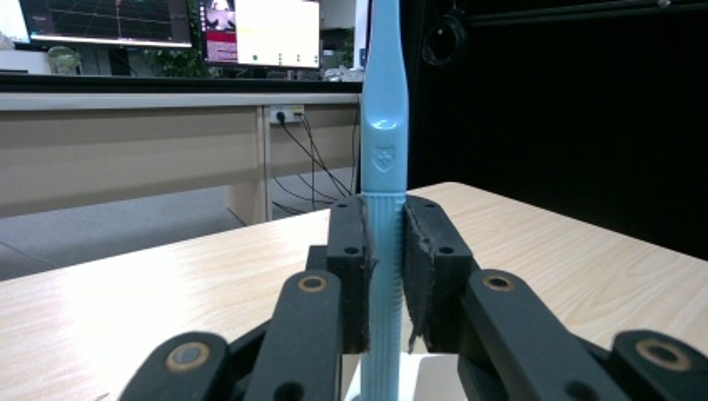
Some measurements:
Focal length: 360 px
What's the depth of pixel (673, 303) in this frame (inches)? Roughly 14.0 in.
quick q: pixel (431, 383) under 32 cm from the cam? yes
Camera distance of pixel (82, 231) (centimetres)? That's 132.1 cm.
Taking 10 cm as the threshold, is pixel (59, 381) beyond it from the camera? yes
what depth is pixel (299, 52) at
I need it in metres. Its depth is about 1.526 m.
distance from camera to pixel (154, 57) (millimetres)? The depth is 1431 mm.
